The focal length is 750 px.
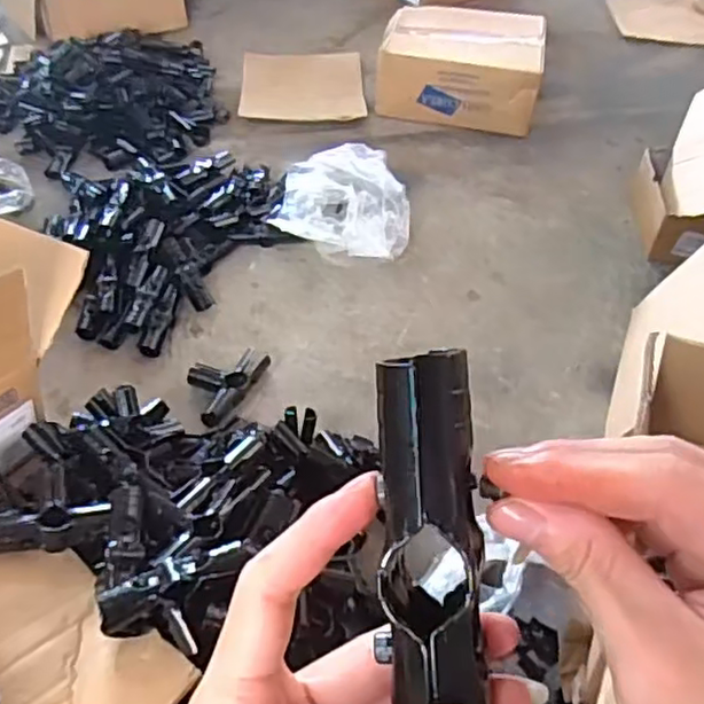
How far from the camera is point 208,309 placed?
1141 millimetres

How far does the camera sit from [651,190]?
1.321 meters

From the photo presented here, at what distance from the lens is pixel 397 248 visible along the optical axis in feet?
4.167

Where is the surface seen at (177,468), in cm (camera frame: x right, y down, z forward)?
(-19.7, 13.1, 84.1)

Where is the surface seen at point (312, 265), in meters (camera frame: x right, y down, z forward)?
(-0.065, -0.143, 1.230)

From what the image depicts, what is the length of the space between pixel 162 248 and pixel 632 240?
814 millimetres

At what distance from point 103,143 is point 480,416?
0.864m

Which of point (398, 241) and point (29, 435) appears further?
point (398, 241)

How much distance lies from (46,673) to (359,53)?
61.76 inches

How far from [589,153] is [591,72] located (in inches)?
16.63

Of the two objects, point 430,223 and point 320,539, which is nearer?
point 320,539

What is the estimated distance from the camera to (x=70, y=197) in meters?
1.299

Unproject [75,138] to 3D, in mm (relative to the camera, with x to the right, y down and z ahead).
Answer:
(-515, -398, 1374)

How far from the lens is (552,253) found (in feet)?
4.264

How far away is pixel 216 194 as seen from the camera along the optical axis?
1293mm

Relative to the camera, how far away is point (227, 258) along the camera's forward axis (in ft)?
3.980

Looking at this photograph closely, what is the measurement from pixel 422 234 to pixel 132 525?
0.819 m

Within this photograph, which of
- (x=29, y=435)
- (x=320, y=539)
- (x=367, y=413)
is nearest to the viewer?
(x=320, y=539)

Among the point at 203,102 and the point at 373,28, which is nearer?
the point at 203,102

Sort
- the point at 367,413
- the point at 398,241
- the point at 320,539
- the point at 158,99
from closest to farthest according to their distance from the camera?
1. the point at 320,539
2. the point at 367,413
3. the point at 398,241
4. the point at 158,99

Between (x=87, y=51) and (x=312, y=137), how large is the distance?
0.509m

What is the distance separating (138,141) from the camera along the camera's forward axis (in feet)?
4.624

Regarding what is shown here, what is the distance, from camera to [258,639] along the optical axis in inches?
9.03
